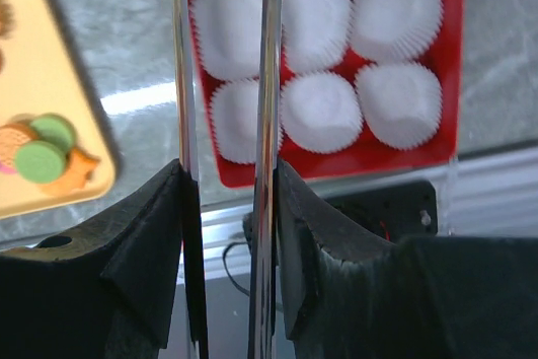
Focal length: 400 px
**Question:** can you tell me if the yellow tray at [36, 82] is down or up from the red tray at [368, 155] in the picture?
**Answer:** up

**Question:** If the goal is clearance from the red tray at [368, 155], is the correct sideways move for the gripper right or left?
**Answer:** left

**Question:** Please say whether the yellow tray at [36, 82] appears left or right of the red tray at [368, 155] in the photo.
**Answer:** left

